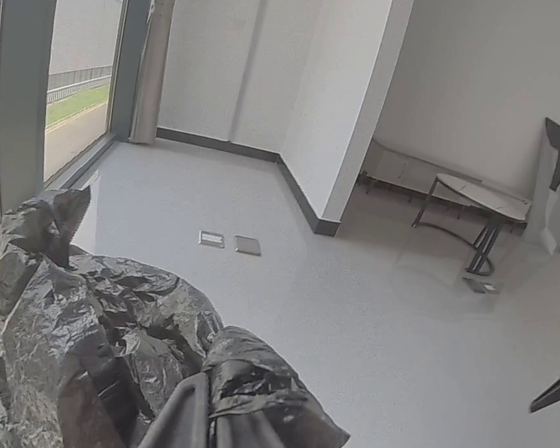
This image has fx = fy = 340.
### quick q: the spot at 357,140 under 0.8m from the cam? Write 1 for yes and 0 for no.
0

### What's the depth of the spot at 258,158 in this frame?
approx. 2.90m

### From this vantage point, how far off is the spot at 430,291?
approx. 1.73m

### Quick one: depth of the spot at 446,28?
approx. 2.51m

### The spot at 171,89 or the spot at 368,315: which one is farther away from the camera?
the spot at 171,89

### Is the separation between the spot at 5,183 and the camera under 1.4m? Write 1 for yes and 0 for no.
1

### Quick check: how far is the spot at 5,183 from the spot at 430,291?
approx. 1.97m

